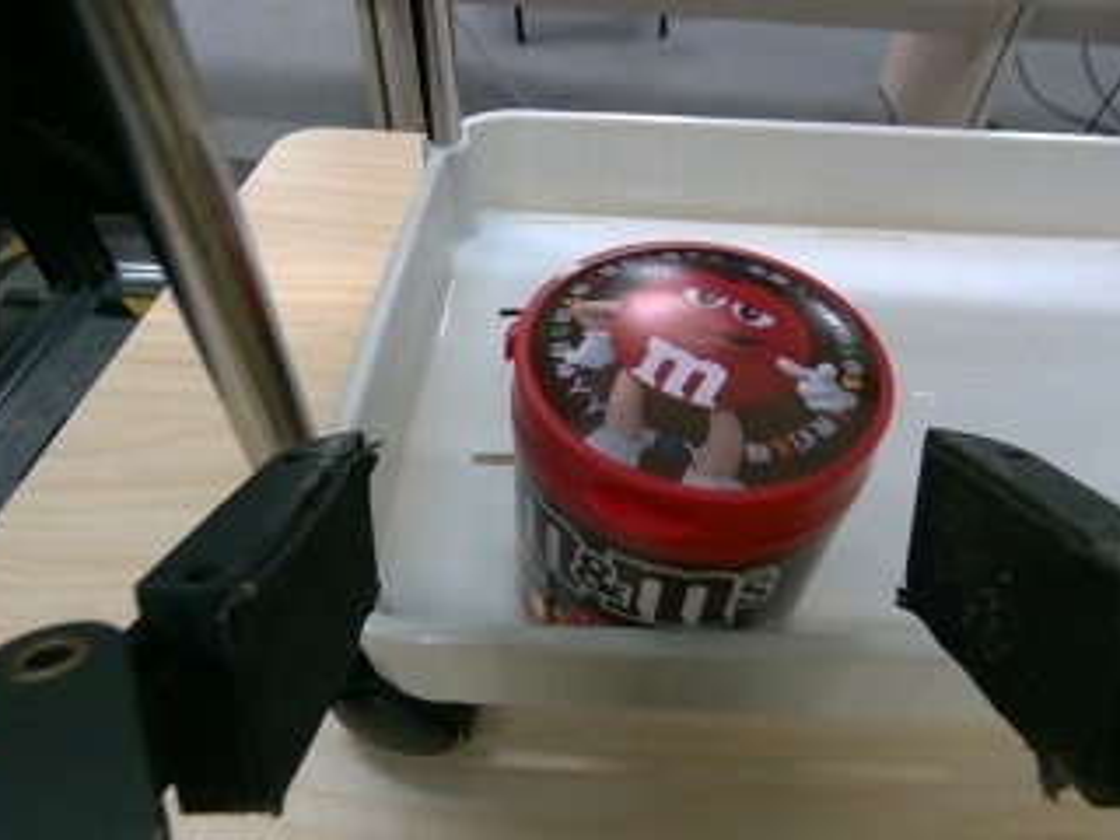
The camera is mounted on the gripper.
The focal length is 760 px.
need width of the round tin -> 57 millimetres
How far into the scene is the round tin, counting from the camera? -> 122 millimetres
